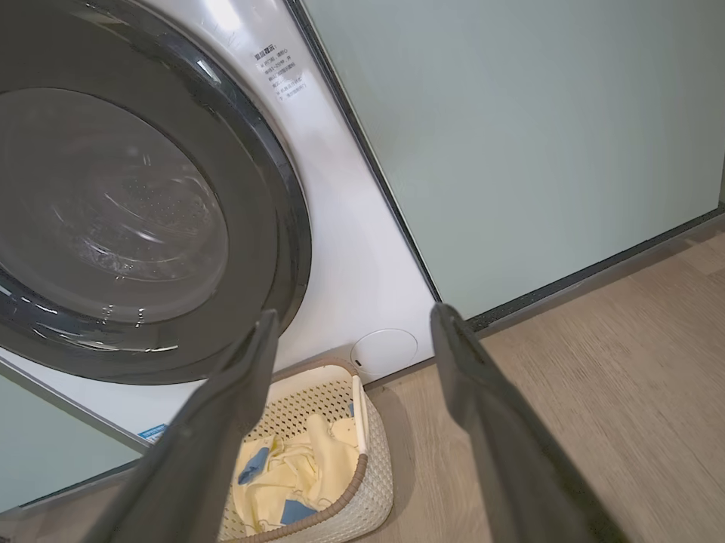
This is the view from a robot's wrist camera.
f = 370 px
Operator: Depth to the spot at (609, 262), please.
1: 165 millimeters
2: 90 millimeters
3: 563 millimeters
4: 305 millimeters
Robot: 3
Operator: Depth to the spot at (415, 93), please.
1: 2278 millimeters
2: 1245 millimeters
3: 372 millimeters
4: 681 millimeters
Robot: 3
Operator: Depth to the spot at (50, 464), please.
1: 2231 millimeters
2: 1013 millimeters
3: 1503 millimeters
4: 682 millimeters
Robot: 4
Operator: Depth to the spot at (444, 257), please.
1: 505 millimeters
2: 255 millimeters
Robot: 1
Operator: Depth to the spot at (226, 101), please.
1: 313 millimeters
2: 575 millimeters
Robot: 1
